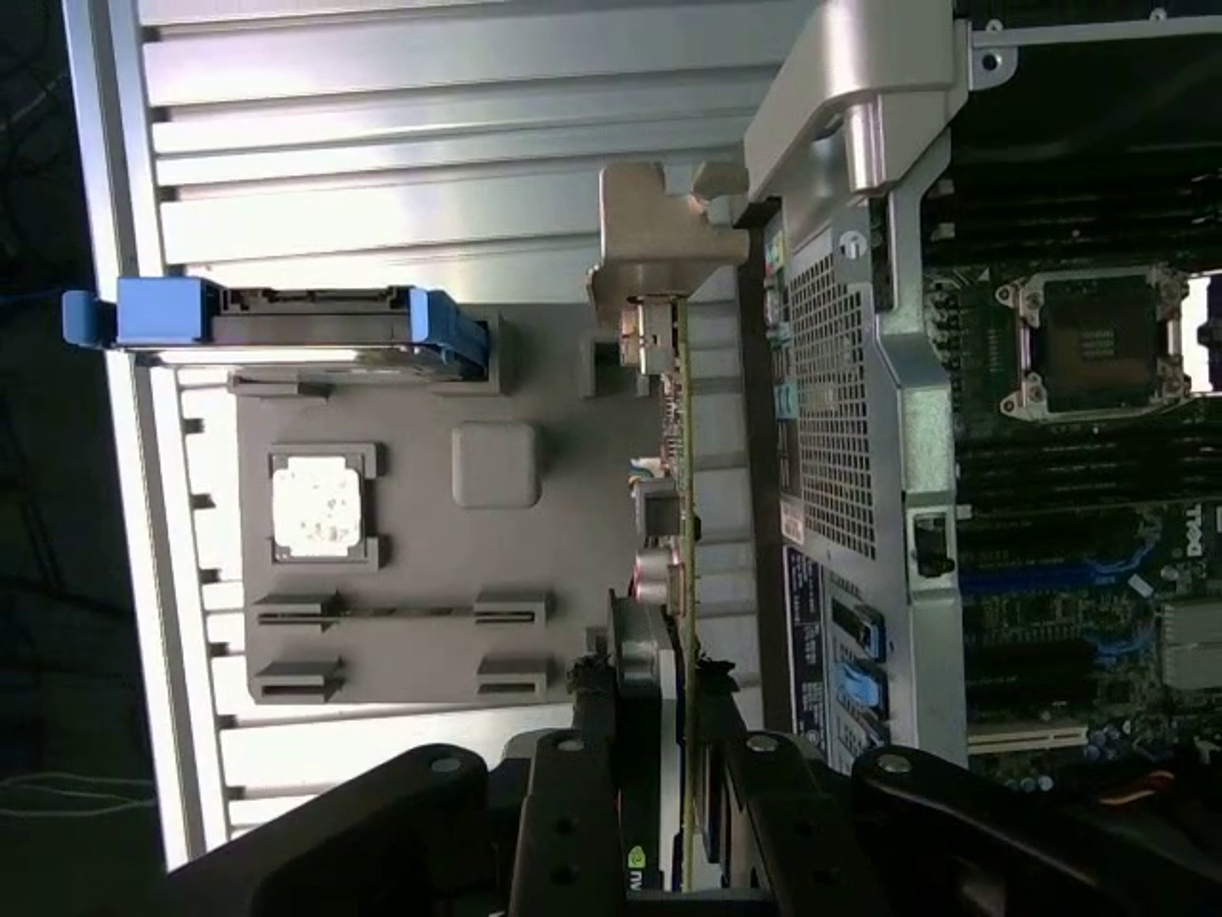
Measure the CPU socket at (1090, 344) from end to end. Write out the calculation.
Physical span ~ 8.1 cm
Edge pixels: (1019, 348), (1179, 340)
Span in pixels = sqrt((1179 - 1019)**2 + (348 - 340)**2) = 160 px
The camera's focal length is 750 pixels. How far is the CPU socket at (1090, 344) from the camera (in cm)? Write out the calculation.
Distance from the camera = focal length * physical span / span in pixels = 750 * 8.1 / 160 = 38.0 cm
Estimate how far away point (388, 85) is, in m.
0.382
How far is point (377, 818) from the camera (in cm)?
8.7
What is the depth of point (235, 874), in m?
0.076
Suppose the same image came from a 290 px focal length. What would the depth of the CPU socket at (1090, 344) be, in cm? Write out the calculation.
Distance from the camera = focal length * physical span / span in pixels = 290 * 8.1 / 160 = 14.7 cm
